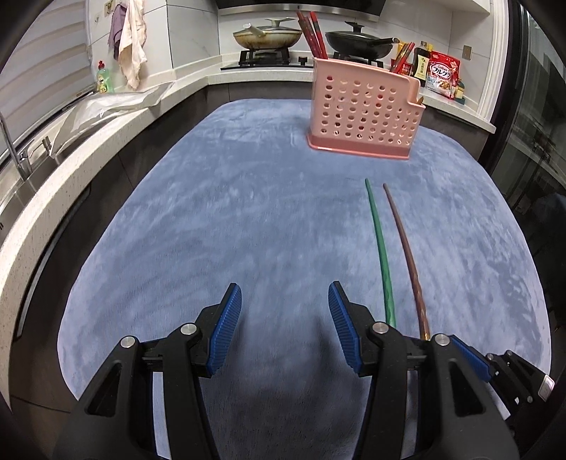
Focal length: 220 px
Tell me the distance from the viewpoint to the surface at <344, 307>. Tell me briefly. Close to 93 mm.
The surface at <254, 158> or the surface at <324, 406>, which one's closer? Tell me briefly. The surface at <324, 406> is closer.
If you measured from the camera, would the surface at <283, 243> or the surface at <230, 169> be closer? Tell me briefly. It looks like the surface at <283, 243> is nearer.
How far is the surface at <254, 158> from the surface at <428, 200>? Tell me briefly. Looks like 262 mm.
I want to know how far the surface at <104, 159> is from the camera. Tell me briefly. 284 mm or so.
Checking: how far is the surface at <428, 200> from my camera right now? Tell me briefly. It's 262 mm away.
